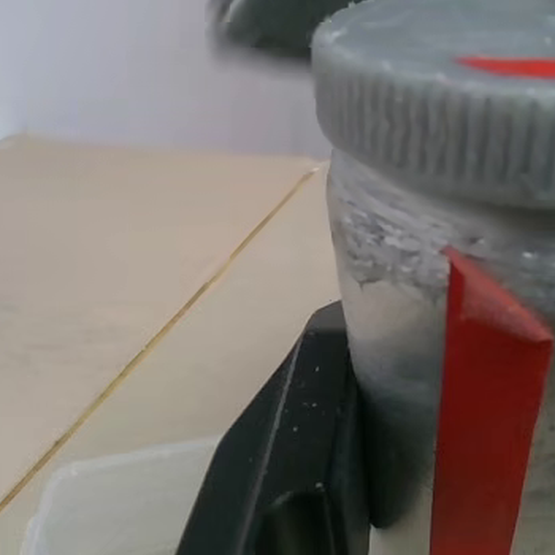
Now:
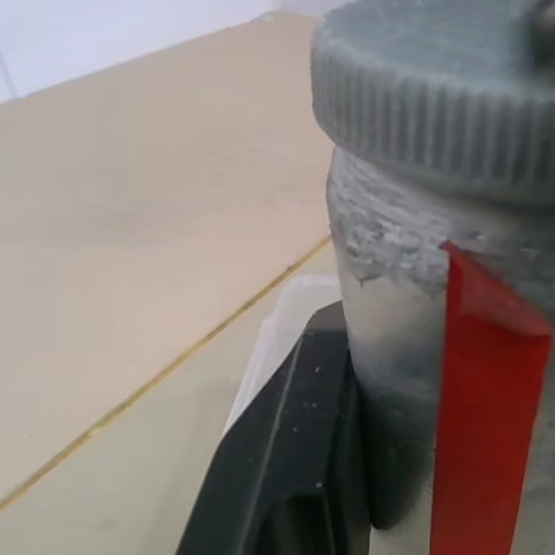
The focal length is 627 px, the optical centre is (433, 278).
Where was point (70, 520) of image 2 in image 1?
out of view
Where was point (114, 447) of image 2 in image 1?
out of view
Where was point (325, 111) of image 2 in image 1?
on the gripper
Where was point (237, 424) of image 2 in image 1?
on the gripper
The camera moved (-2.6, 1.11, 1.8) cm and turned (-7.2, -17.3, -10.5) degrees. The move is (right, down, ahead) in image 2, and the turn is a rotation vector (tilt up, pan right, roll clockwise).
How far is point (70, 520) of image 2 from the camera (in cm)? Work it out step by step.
Same point in image 1: out of view, so can't triangulate
Depth: about 22.6 cm
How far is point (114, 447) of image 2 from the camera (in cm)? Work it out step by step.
Same point in image 1: out of view, so can't triangulate
Depth: about 25.3 cm
